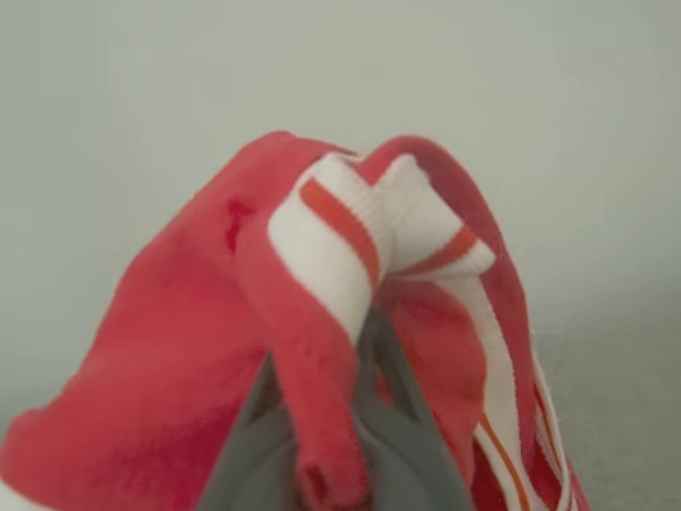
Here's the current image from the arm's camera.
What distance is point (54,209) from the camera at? I'd say 51.6 centimetres.
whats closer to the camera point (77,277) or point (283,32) Point (283,32), I think.
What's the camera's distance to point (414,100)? Close to 44.2 centimetres.
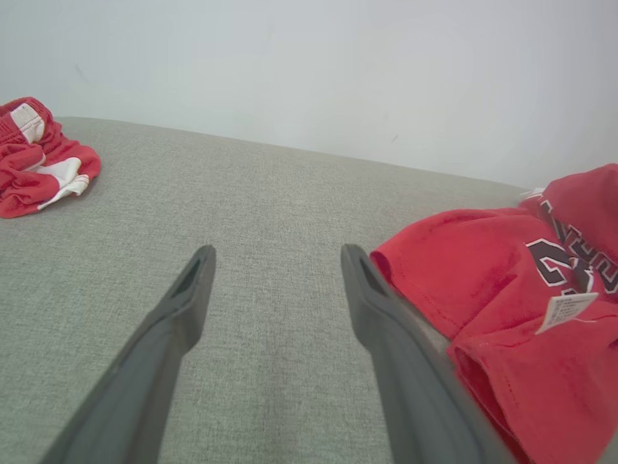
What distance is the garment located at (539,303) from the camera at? I'd say 24.3 centimetres.
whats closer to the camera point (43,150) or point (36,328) Point (36,328), I think.
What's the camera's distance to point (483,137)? Close to 67.8 centimetres.
